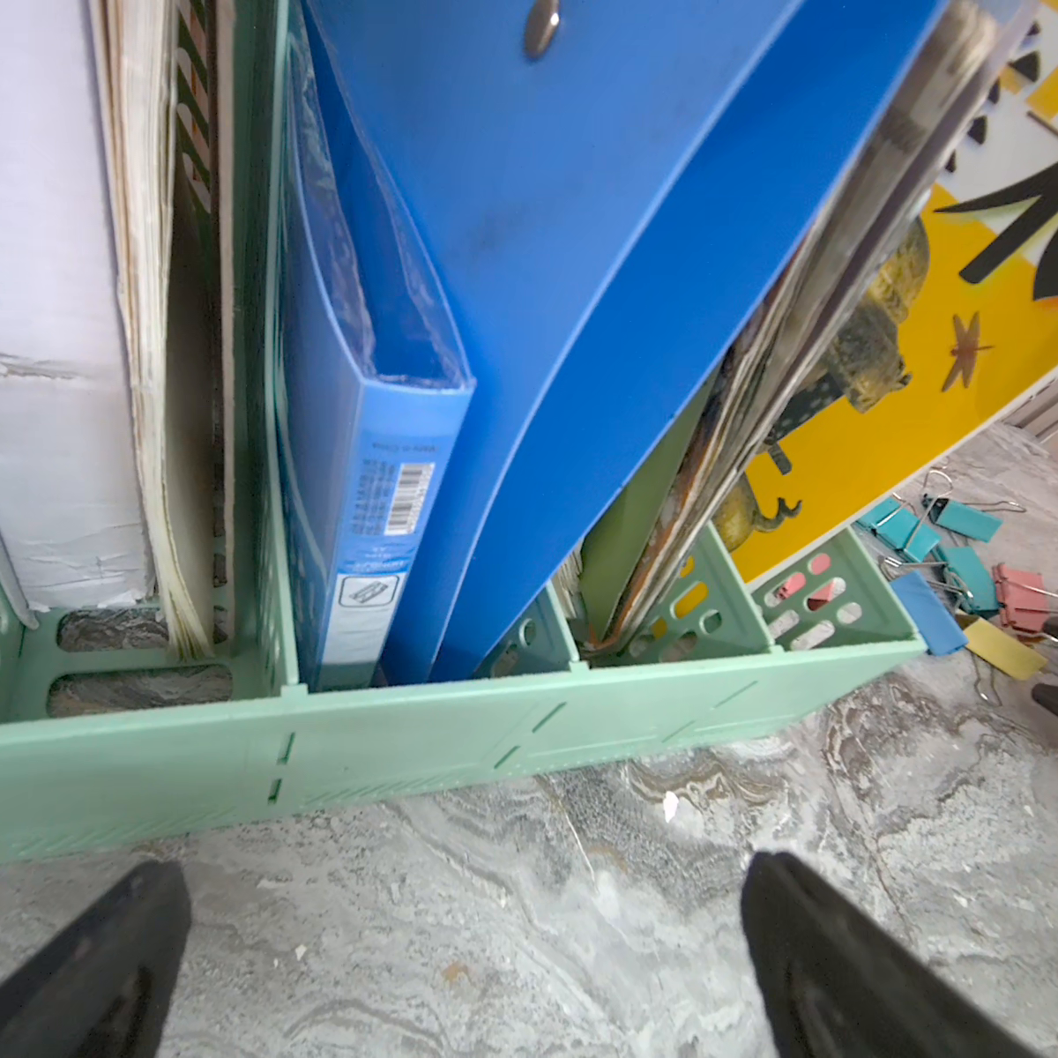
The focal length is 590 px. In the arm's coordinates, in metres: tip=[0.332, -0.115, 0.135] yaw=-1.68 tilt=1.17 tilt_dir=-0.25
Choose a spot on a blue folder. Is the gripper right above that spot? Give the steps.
Blue folder: pixel (376, 383)
Going straight down, the gripper lands at: (340, 964)
Offset right in the picture ≈ -0.028 m (measured in the arm's xy plane; from this camera angle, the point appears right of the landing spot)
Offset up in the picture ≈ 0.055 m
Picture right, in the arm's axes = (cos(yaw), sin(yaw)) = (cos(-1.68), sin(-1.68)) = (-0.109, -0.994)
Picture up, in the arm's axes = (-sin(yaw), cos(yaw)) = (0.994, -0.109)
Move = offset right * picture right + offset up * picture up = -0.028 * (-0.109, -0.994) + 0.055 * (0.994, -0.109) = (0.058, 0.022) m
Target = tip + move = (0.332, -0.115) + (0.058, 0.022) = (0.390, -0.093) m
Distance to move = sqrt(0.058^2 + 0.022^2) = 0.062 m
Lined up (within 0.02 m)? 0.062 >= 0.02, so no
